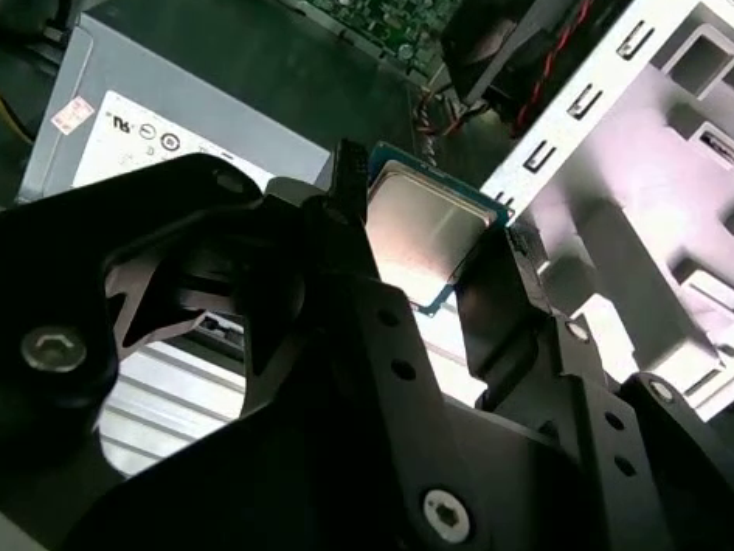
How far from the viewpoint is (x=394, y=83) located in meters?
0.336

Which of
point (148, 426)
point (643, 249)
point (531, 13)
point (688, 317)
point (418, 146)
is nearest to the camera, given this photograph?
point (531, 13)

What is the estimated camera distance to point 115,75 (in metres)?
0.201

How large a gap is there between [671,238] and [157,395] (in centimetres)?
35.9

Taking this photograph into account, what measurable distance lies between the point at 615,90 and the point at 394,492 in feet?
0.529

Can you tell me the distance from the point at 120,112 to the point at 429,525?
0.189m

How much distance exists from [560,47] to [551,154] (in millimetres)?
33

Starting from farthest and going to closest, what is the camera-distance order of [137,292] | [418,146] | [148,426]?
[148,426] → [418,146] → [137,292]

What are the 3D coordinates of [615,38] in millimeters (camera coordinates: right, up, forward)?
(73, 70, 175)

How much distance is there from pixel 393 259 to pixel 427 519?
9.4cm

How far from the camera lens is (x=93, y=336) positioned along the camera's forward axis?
0.071m

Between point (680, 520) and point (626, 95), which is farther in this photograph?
point (626, 95)

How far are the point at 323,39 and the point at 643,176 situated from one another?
0.217 metres

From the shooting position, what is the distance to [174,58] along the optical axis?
0.202 meters

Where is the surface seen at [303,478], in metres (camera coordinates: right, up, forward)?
(-0.007, -0.023, 0.070)

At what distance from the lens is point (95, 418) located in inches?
2.67

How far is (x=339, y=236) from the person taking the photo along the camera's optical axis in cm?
10.9

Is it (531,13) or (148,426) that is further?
(148,426)

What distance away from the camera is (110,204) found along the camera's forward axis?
91 millimetres

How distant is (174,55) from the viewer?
0.670 feet

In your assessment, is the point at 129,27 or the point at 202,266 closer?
the point at 202,266

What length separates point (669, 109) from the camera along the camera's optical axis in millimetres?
357

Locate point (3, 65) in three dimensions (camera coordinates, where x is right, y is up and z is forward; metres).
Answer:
(-0.200, 0.115, 0.334)
